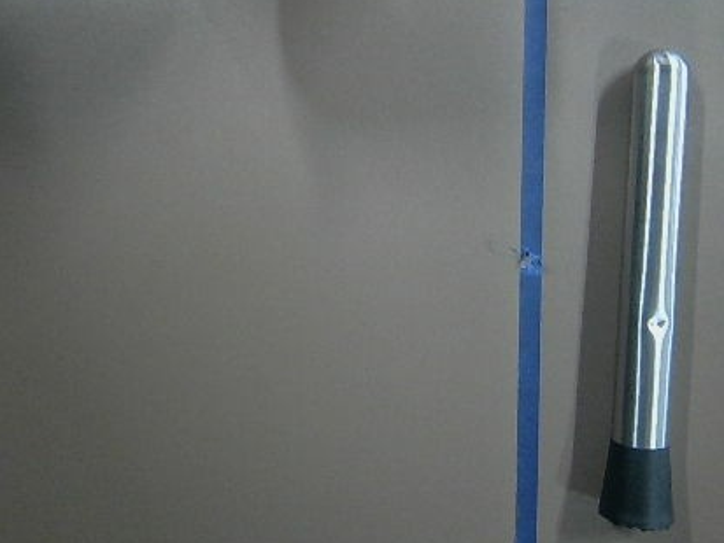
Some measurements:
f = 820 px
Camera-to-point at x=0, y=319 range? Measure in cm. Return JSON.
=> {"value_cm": 38.7}
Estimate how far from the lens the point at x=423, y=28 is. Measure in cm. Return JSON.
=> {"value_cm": 36.2}
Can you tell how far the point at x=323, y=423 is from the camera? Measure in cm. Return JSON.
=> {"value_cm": 38.7}
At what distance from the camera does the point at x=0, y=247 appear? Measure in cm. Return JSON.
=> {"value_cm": 38.3}
